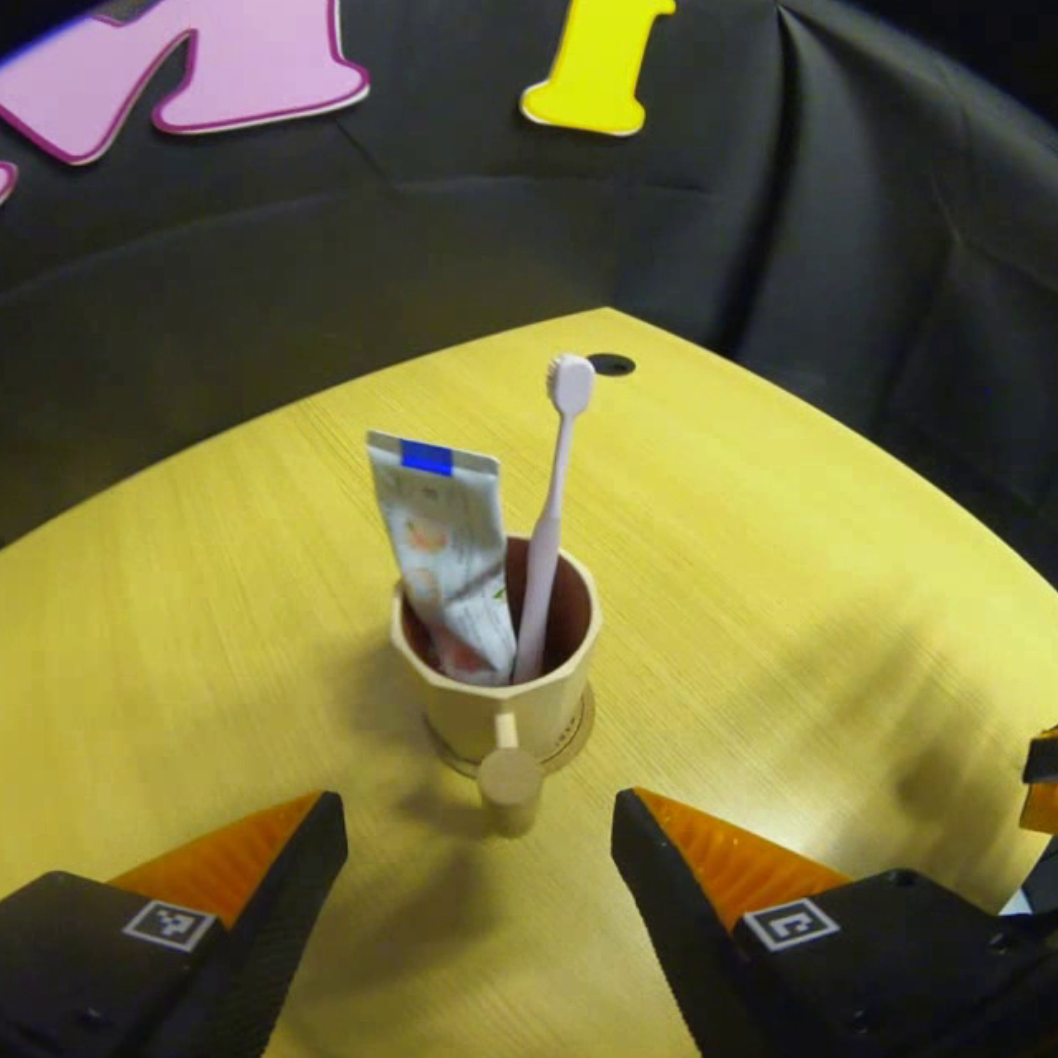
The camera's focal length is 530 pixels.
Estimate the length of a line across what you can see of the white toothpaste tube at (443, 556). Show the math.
Physical size ≈ 3.7 cm
Opposite edges: (396, 562), (505, 550)
Size in the image = √((505 − 396)² + (562 − 550)²) = 110 px
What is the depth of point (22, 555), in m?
0.351
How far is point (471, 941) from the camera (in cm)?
18.7
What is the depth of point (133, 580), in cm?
33.1
